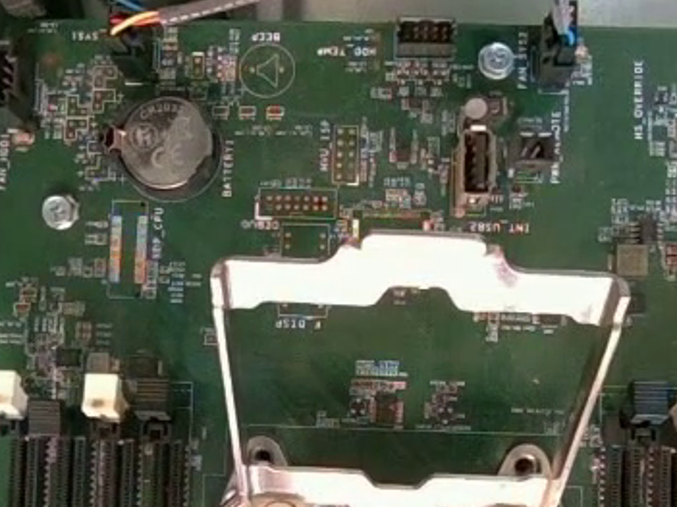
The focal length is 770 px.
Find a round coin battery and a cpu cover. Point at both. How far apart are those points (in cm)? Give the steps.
Round coin battery: at (162, 149), depth ≈ 16.2 cm
Cpu cover: at (282, 280), depth ≈ 16.2 cm
Gap across the image ≈ 3.8 cm
Depth gap = 16.2 - 16.2 = 0.0 cm
Distance = √(gap across the image² + depth gap²) = √(3.8² + 0.0²) = 3.8 cm
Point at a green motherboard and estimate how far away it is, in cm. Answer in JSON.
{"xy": [361, 141], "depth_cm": 16.6}
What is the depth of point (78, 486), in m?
0.16
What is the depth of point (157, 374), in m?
0.16
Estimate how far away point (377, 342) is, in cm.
16.4
